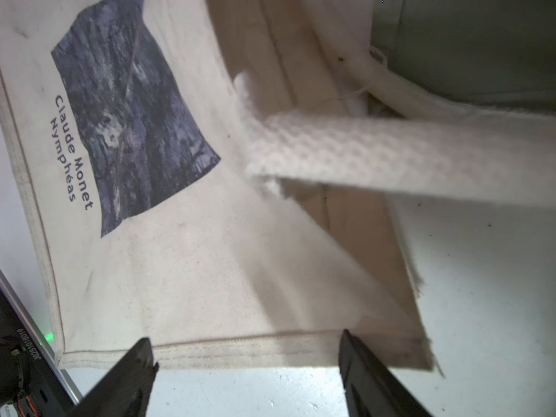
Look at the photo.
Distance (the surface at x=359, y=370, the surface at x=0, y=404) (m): 0.405
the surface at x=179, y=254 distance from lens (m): 0.175
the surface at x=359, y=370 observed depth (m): 0.085
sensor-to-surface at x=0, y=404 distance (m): 0.256
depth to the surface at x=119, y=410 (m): 0.065
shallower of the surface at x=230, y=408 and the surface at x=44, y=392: surface at x=230, y=408
